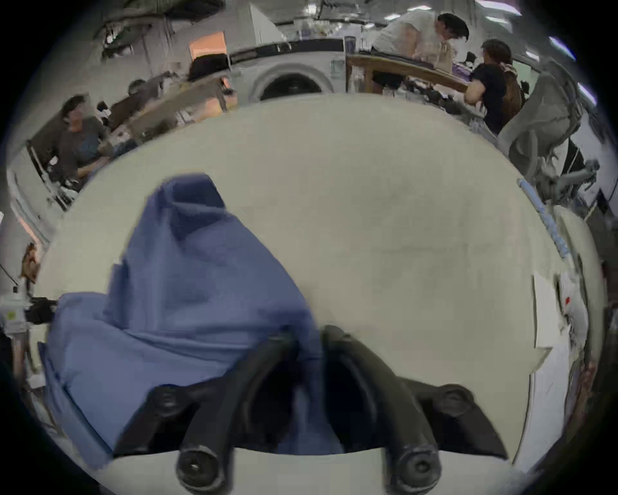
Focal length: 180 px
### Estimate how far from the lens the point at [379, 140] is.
24.8 cm.

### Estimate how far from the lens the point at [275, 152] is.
24.3 cm.

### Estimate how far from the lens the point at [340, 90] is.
72.4 cm.

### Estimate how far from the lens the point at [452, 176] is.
19.0 cm.

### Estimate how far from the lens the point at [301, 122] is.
31.6 cm.

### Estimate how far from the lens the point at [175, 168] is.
27.7 cm.

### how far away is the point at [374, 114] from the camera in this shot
34.0 cm.

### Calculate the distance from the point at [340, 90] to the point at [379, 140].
81.4 cm.

